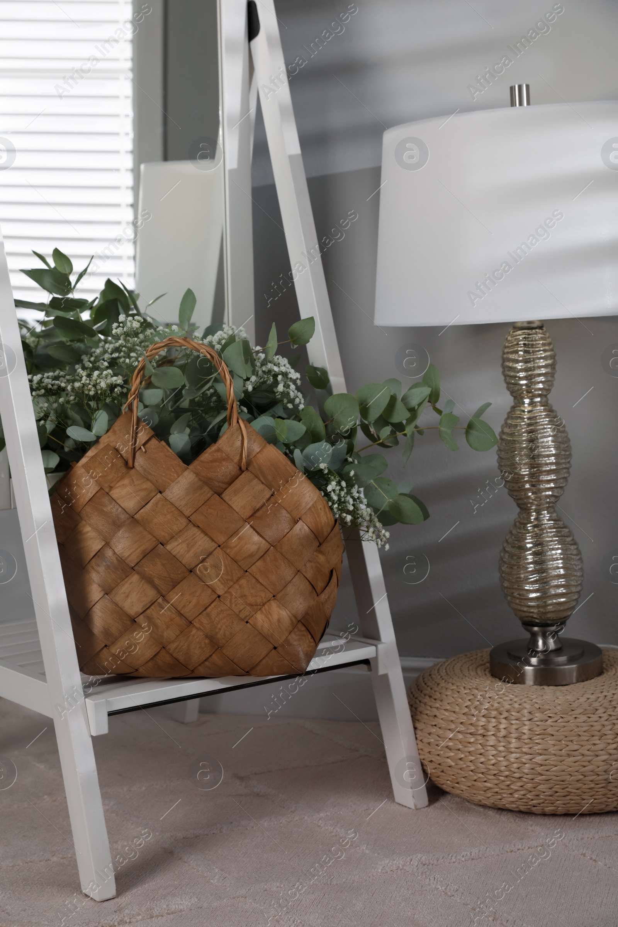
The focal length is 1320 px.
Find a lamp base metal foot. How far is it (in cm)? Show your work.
Position in the image: (546, 664)
Endpoints: (489, 664), (602, 662)
Span in the image = sqrt((602 - 489)^2 + (664 - 662)^2) = 113 px
Physical span: about 15.3 cm
Distance from the camera = focal length * physical span / span in the image = 1320 * 15.3 / 113 = 178.7 cm
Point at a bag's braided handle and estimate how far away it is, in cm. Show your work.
Position in the image: (219, 369)
Endpoints: (133, 374), (237, 405)
Span in the image = sqrt((237 - 133)^2 + (405 - 374)^2) = 109 px
Physical span: about 12.9 cm
Distance from the camera = focal length * physical span / span in the image = 1320 * 12.9 / 109 = 156.2 cm
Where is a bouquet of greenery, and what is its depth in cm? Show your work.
Position in the image: (196, 397)
Endpoints: (22, 337), (493, 445)
Span in the image = sqrt((493 - 22)^2 + (445 - 337)^2) = 483 px
Physical span: about 62.3 cm
Distance from the camera = focal length * physical span / span in the image = 1320 * 62.3 / 483 = 170.3 cm
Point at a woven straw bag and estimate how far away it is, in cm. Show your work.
Position in the image: (194, 552)
Endpoints: (74, 468), (319, 638)
Span in the image = sqrt((319 - 74)^2 + (638 - 468)^2) = 298 px
Physical span: about 35.3 cm
Distance from the camera = focal length * physical span / span in the image = 1320 * 35.3 / 298 = 156.4 cm
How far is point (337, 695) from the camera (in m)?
2.152
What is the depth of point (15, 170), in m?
1.906
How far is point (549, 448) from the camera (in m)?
1.794
